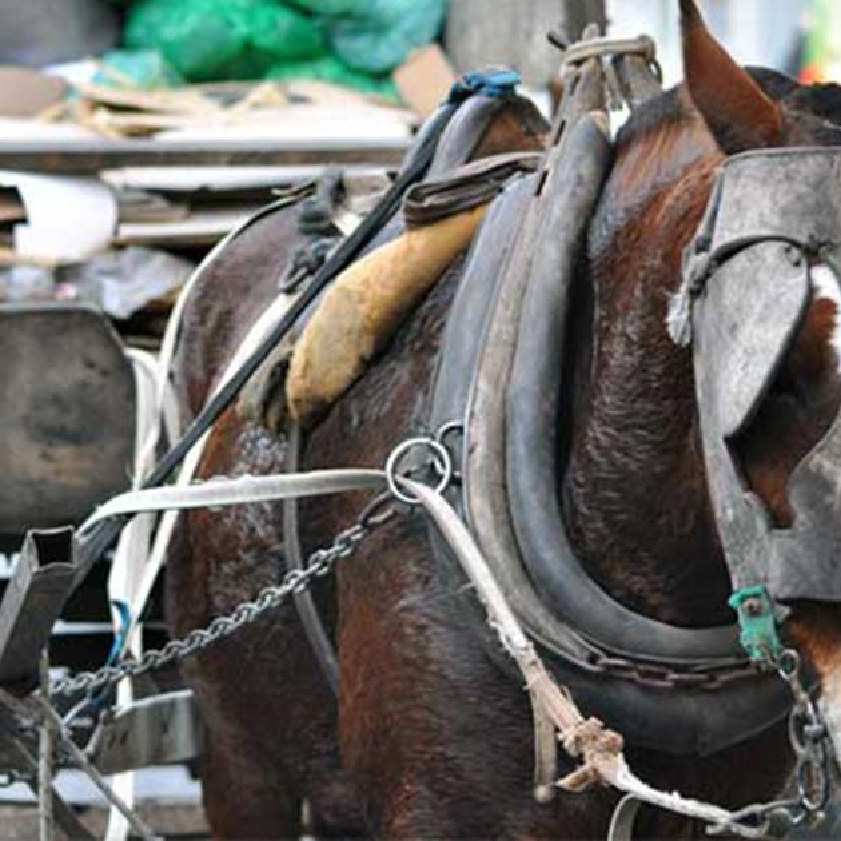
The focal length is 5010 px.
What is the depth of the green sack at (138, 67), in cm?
1169.4
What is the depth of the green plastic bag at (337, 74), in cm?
1178.6
